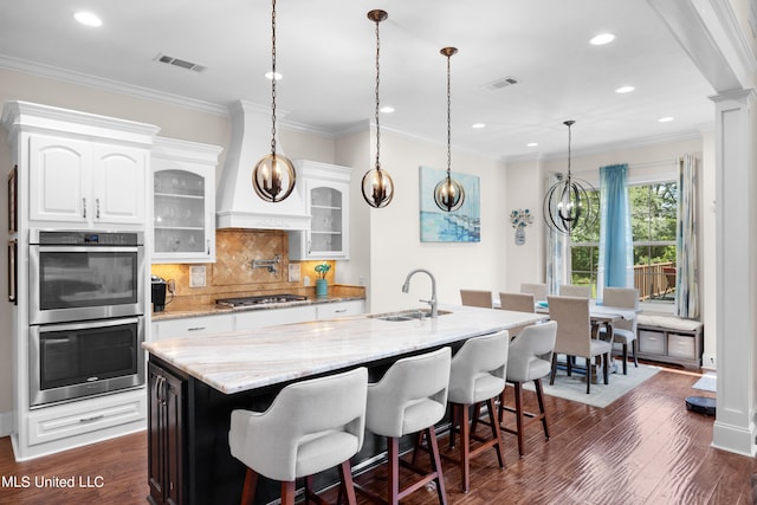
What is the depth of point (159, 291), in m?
4.04
